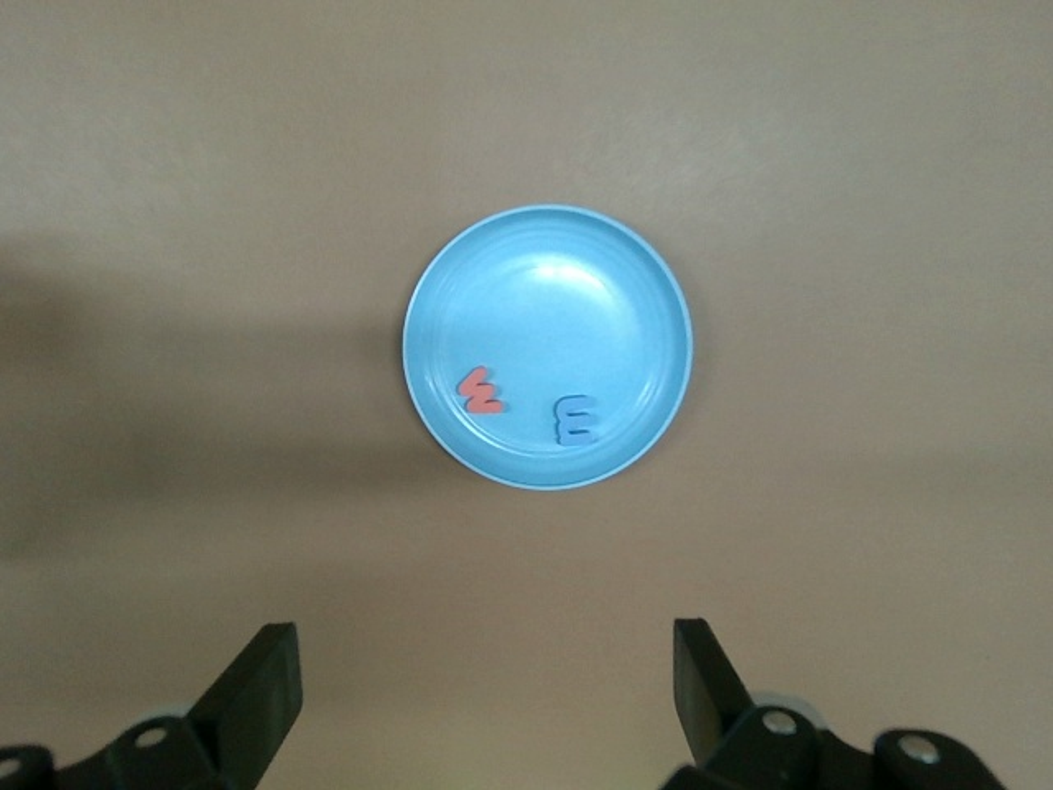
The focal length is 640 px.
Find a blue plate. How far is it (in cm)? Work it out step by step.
Location: (547, 338)
Opposite edges: (403, 348), (691, 348)
Size in the image = 691 - 403 = 288 px
Real size ~ 19.6 cm
Depth = focal length * real size / size in the image = 640 * 19.6 / 288 = 43.6 cm
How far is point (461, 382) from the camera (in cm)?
45.5
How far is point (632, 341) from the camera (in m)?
0.450
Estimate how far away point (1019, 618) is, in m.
0.505
